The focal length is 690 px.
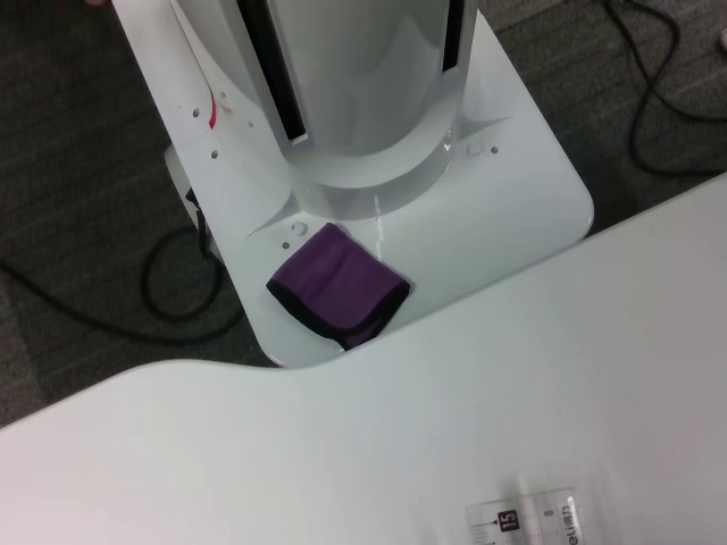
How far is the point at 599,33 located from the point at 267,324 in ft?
2.463

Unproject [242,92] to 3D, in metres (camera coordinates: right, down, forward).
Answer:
(-0.108, -0.154, 0.582)

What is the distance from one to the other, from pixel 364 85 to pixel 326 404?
40.8cm

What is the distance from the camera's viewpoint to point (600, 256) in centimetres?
22.0

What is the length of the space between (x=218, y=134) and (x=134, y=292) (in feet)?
1.119

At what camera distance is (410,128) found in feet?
2.203

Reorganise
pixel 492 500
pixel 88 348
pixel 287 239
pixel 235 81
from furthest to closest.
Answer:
1. pixel 88 348
2. pixel 287 239
3. pixel 235 81
4. pixel 492 500

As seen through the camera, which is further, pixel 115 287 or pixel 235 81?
pixel 115 287

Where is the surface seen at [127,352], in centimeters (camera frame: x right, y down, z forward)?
(-35.4, 11.4, 100.7)

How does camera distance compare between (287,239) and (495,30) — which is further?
(495,30)

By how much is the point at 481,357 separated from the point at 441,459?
33mm

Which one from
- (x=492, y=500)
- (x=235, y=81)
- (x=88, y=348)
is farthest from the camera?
(x=88, y=348)

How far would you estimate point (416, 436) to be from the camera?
0.681ft

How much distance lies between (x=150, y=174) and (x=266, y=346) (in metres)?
0.466

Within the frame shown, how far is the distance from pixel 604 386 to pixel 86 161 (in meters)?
1.041

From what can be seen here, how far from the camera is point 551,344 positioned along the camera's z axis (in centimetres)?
21.3

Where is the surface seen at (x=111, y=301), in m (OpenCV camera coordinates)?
(-0.384, 0.040, 1.027)

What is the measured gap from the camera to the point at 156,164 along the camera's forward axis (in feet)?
3.539

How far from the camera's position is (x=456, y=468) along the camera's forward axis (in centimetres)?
20.5

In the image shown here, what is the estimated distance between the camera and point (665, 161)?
105.1cm

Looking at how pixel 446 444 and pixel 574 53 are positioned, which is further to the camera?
pixel 574 53

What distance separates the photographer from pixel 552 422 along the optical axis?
8.14 inches

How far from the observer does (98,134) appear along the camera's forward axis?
110.0cm
